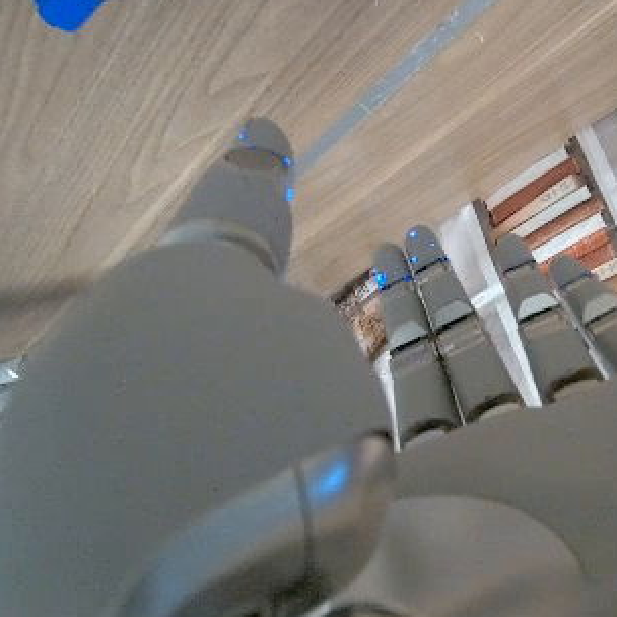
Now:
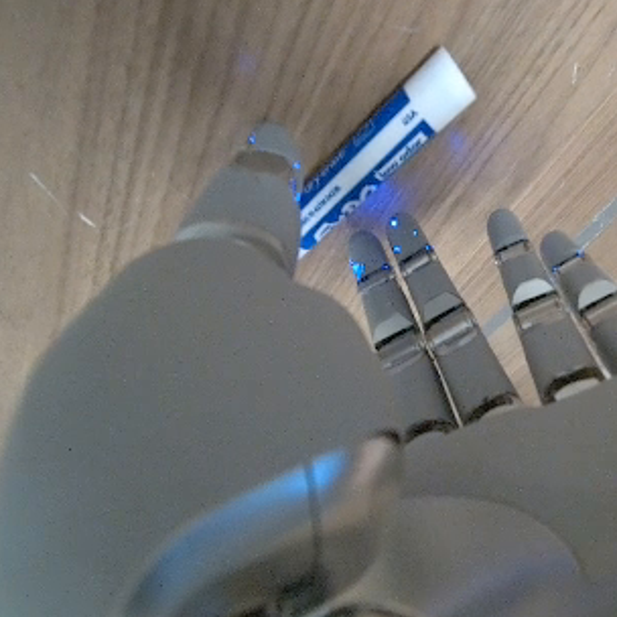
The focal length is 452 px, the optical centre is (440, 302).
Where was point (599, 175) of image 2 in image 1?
[411, 3]
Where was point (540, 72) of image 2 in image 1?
out of view
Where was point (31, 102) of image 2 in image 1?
out of view
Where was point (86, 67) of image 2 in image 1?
out of view
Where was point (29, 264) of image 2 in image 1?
out of view
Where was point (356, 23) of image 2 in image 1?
out of view
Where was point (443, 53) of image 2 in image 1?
out of view
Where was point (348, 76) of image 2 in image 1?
out of view
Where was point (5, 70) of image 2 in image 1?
out of view
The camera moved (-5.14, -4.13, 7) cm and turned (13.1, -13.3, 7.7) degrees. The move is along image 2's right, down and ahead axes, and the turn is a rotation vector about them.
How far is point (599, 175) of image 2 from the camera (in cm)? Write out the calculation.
Match in image 1: (411, 3)
Lens distortion: small, but non-square pixels can throw off triangulation
Depth ≈ 23.7 cm
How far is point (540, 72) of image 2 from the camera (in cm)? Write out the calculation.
Match in image 1: out of view, so can't triangulate
Depth ≈ 17.2 cm
